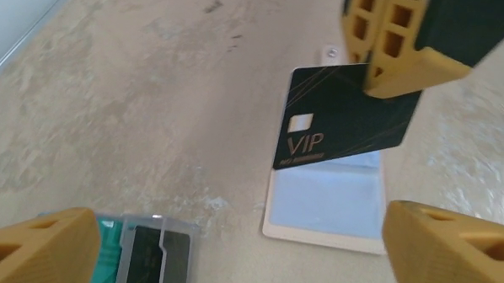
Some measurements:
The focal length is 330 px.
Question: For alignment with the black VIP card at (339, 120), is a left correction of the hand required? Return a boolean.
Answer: False

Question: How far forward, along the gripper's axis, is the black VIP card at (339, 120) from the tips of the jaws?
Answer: ~6.8 centimetres

